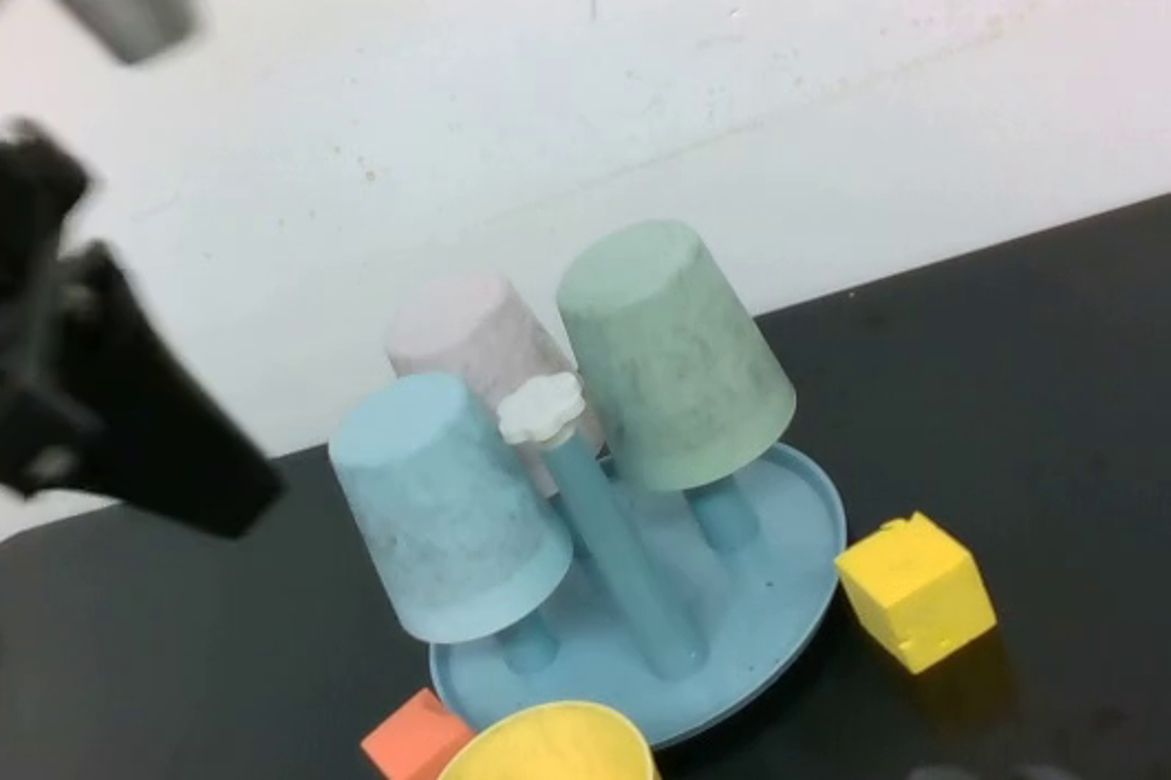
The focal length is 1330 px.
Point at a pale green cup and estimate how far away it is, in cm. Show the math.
Position in the image: (675, 353)
Opposite edges: (620, 232), (727, 476)
Size in the image = √((727 − 620)² + (476 − 232)²) = 266 px
Real size ≈ 9.9 cm
Depth = focal length × real size / size in the image = 1330 × 9.9 / 266 = 49.5 cm
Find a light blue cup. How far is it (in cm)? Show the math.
Position in the image: (448, 514)
Opposite edges: (363, 400), (514, 620)
Size in the image = √((514 − 363)² + (620 − 400)²) = 267 px
Real size ≈ 9.8 cm
Depth = focal length × real size / size in the image = 1330 × 9.8 / 267 = 48.8 cm
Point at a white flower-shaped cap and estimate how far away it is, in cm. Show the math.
Position in the image: (541, 410)
Opposite edges: (507, 439), (578, 386)
Size in the image = √((578 − 507)² + (439 − 386)²) = 89 px
Real size ≈ 2.9 cm
Depth = focal length × real size / size in the image = 1330 × 2.9 / 89 = 43.3 cm
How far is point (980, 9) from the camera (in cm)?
56.5
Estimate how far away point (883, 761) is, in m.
0.450
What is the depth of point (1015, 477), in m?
0.516
